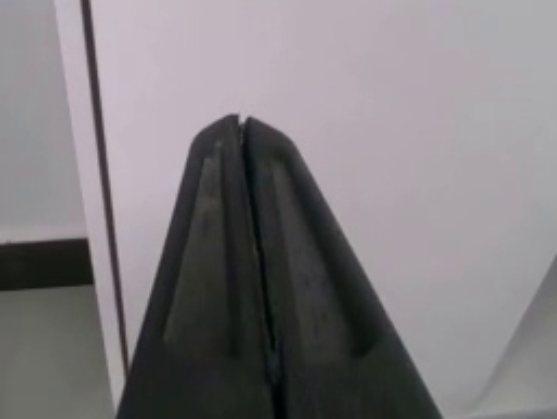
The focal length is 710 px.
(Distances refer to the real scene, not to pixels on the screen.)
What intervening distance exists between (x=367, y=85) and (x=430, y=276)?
0.465 ft

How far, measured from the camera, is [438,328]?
43.6cm

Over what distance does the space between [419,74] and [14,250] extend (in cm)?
51.3

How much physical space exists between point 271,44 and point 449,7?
0.07 meters

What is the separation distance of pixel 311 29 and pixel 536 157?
0.447 feet

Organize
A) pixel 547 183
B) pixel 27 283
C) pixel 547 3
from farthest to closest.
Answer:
pixel 27 283 → pixel 547 183 → pixel 547 3

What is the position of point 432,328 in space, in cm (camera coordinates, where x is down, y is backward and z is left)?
(6.9, -43.5, -8.8)

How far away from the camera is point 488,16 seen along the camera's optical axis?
280mm

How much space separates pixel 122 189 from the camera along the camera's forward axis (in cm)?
31.0

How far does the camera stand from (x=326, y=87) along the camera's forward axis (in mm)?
290

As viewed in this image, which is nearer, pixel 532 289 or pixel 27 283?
pixel 532 289

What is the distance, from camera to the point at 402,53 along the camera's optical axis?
0.28 metres

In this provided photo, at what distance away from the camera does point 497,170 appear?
0.34 meters

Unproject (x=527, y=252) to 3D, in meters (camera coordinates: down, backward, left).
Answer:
(0.022, -0.396, -0.130)

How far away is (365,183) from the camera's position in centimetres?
33.5

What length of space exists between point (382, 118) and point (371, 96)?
1.4cm

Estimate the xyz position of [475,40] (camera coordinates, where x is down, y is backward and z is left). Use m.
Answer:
(-0.067, -0.287, -0.076)

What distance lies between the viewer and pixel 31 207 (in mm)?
654

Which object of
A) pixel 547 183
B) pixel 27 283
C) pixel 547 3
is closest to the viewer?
pixel 547 3

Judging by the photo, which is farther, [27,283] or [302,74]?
[27,283]

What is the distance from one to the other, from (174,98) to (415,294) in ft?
0.64

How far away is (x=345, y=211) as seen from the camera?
0.35 m
